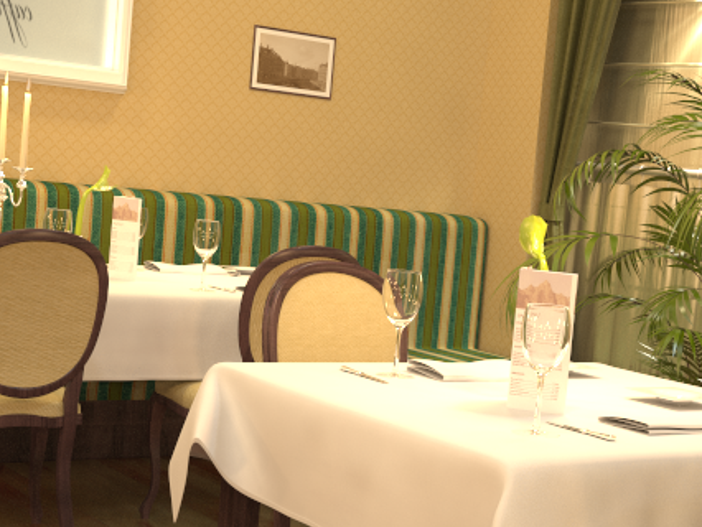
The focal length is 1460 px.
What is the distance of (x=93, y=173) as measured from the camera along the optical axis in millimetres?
6470

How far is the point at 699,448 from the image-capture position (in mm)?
2553

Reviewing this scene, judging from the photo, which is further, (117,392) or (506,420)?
(117,392)

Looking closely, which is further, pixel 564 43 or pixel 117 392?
pixel 564 43

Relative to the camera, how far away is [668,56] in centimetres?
674

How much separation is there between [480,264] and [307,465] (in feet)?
15.4

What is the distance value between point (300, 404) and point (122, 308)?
1845 millimetres

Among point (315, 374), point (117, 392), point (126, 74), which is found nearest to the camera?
point (315, 374)

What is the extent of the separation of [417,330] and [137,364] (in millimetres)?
2841

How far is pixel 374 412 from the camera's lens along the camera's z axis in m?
2.65

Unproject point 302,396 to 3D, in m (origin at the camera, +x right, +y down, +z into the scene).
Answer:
(-0.09, 0.26, 2.83)

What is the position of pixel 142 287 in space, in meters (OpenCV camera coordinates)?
(-0.66, 0.08, 4.77)

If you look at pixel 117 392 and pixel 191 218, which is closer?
pixel 117 392

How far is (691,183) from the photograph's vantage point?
6575 mm

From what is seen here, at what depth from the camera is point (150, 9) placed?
6.54 m

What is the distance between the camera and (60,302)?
4164 mm

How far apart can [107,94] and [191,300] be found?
6.72 feet

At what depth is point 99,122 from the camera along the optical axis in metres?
6.46

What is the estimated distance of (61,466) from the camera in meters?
4.26

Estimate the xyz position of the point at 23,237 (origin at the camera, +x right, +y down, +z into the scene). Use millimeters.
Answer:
(-868, -66, 4028)

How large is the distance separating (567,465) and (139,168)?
4.47 metres

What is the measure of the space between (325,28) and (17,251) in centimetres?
325

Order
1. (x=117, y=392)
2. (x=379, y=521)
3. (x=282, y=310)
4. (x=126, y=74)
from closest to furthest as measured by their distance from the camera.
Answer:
(x=379, y=521) → (x=282, y=310) → (x=117, y=392) → (x=126, y=74)
